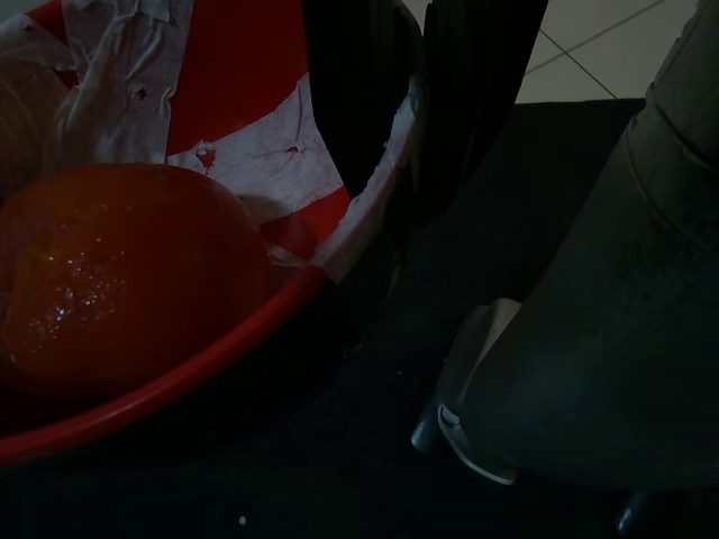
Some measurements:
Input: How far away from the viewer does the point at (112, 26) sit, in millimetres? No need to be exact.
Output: 138 millimeters
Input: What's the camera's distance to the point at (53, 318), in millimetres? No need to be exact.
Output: 94 millimeters
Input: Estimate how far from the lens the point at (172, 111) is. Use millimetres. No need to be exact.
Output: 154 millimeters
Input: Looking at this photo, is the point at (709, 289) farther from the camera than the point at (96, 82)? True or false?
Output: false
